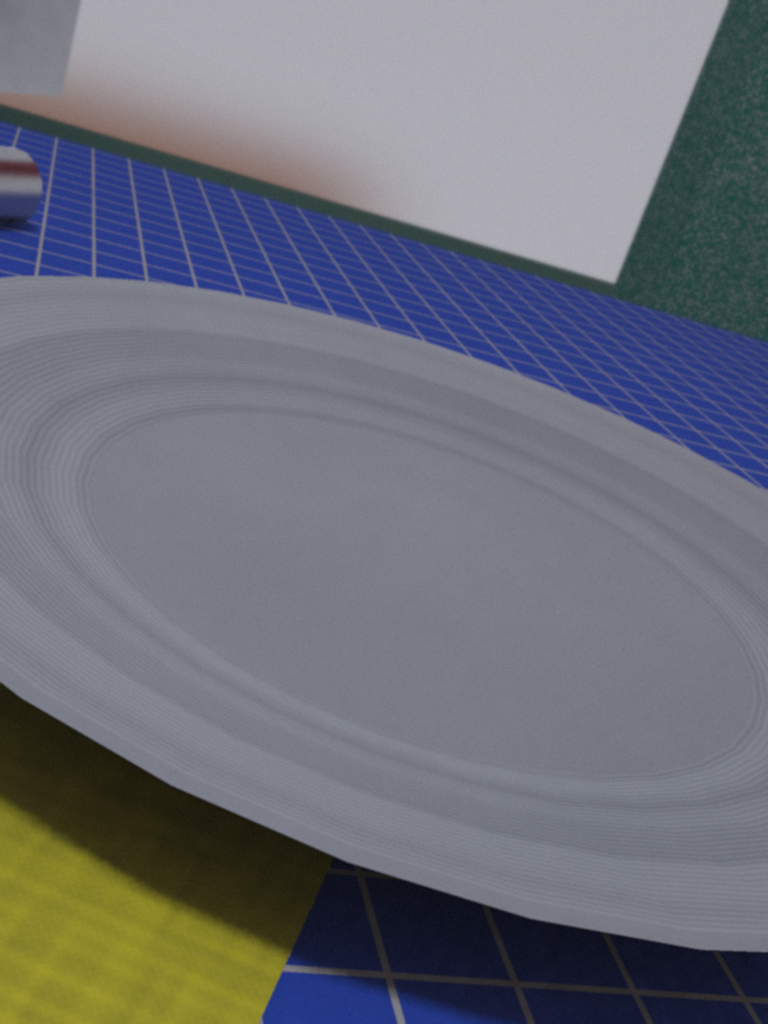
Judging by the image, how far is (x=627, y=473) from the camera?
13.93 inches

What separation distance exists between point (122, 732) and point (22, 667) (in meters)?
0.018

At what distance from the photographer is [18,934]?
142 millimetres

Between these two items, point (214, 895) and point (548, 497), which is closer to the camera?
point (214, 895)

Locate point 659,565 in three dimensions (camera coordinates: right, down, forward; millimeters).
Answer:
(73, 14, 316)

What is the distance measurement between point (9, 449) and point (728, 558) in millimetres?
189

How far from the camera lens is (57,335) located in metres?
0.298

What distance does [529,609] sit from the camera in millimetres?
264

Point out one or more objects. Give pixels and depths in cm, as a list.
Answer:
- plate (390, 603): 24.5 cm

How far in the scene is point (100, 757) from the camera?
0.177 m

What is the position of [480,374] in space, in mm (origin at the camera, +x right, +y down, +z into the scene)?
(31, -44, 382)

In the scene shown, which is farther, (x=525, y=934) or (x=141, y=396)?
(x=141, y=396)

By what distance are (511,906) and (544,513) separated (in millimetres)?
188

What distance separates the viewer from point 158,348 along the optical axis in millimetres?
322

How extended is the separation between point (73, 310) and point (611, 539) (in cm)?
15.6

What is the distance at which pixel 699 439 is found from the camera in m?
0.475

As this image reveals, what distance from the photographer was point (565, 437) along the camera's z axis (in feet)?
1.195

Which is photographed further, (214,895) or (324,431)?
(324,431)
